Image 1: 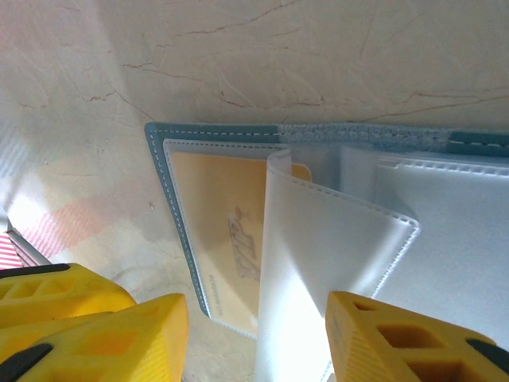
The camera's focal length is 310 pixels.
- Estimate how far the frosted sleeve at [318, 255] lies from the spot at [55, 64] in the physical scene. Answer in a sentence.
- The Euclidean distance from the spot at [55, 64] to the frosted sleeve at [318, 255] measures 17.5 centimeters.
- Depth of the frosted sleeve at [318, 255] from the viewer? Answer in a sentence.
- The z-distance from the camera to the frosted sleeve at [318, 255] is 9.0 centimeters.
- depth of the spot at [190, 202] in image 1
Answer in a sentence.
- Relative to the camera, the spot at [190, 202] in image 1 sits at a depth of 12.4 centimeters.
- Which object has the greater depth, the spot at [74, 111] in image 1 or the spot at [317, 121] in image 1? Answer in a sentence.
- Given the spot at [74, 111] in image 1 and the spot at [317, 121] in image 1, the farther one from the lens is the spot at [74, 111] in image 1.
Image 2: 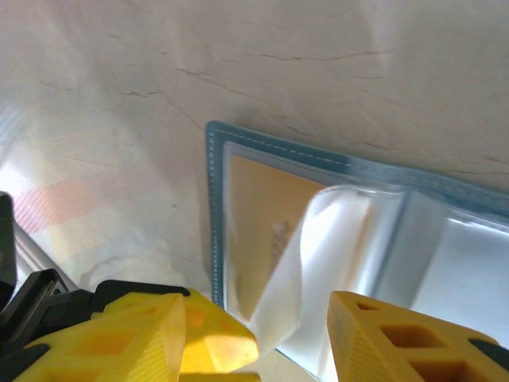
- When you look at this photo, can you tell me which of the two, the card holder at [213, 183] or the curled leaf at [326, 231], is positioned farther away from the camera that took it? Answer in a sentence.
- Of the card holder at [213, 183] and the curled leaf at [326, 231], the one farther from the camera is the card holder.
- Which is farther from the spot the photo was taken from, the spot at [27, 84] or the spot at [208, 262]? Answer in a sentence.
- Ranking the spot at [27, 84] and the spot at [208, 262] by depth, the farther comes out as the spot at [27, 84].
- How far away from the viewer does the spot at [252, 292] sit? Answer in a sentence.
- From the lens, the spot at [252, 292] is about 14.7 centimeters away.
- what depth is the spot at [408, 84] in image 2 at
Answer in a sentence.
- The estimated depth of the spot at [408, 84] in image 2 from the camera is 8.4 centimeters.
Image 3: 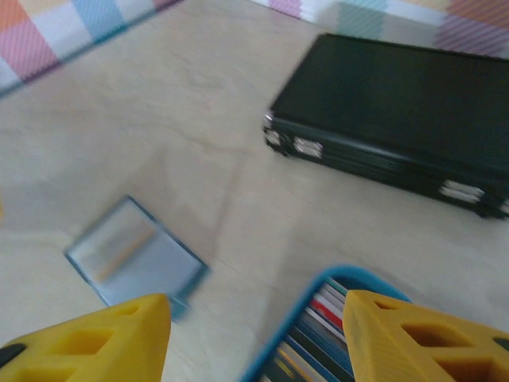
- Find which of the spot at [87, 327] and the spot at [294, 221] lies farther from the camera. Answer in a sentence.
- For the spot at [87, 327] versus the spot at [294, 221], the deeper object is the spot at [294, 221].
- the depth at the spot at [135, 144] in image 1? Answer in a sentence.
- The spot at [135, 144] in image 1 appears at a camera distance of 15.4 centimeters.
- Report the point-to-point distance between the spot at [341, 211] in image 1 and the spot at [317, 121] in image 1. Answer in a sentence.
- Measured point to point, the spot at [341, 211] in image 1 and the spot at [317, 121] in image 1 are 2.7 centimeters apart.
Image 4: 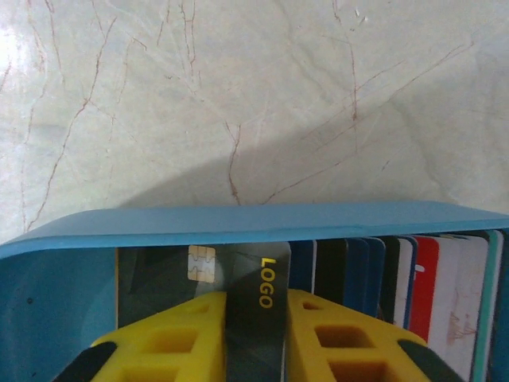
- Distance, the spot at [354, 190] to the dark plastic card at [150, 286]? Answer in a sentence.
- The Euclidean distance from the spot at [354, 190] to the dark plastic card at [150, 286] measures 8.2 centimeters.
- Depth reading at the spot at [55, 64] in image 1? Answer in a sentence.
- In camera coordinates, the spot at [55, 64] in image 1 has a depth of 17.1 centimeters.
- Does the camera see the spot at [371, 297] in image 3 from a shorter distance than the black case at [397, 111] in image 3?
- yes
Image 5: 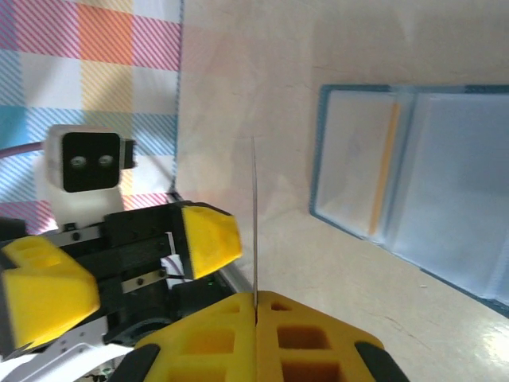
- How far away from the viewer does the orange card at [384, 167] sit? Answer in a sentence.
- From the viewpoint of this photo, the orange card at [384, 167] is 19.2 centimeters away.
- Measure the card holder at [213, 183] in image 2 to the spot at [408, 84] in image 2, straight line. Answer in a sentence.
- The vector from the card holder at [213, 183] in image 2 to the spot at [408, 84] in image 2 has a length of 8.6 centimeters.
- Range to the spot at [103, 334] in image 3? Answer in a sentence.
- The z-distance from the camera to the spot at [103, 334] in image 3 is 7.1 centimeters.
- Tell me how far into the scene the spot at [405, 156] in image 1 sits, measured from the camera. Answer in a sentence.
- Measured from the camera, the spot at [405, 156] in image 1 is 7.1 centimeters away.
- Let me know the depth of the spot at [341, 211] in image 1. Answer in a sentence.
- The distance between the lens and the spot at [341, 211] in image 1 is 8.1 centimeters.
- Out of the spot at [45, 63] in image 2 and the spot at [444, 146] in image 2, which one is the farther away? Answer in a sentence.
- When the spot at [45, 63] in image 2 and the spot at [444, 146] in image 2 are compared by camera distance, the farther is the spot at [45, 63] in image 2.
